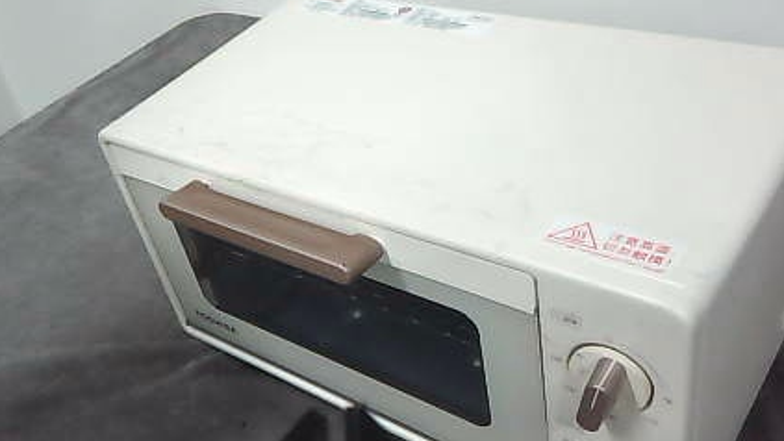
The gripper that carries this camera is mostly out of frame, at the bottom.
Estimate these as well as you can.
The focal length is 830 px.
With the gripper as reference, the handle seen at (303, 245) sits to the left.
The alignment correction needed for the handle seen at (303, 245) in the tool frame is 14 millimetres left and 78 millimetres down.
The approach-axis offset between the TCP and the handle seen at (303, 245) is 267 millimetres.
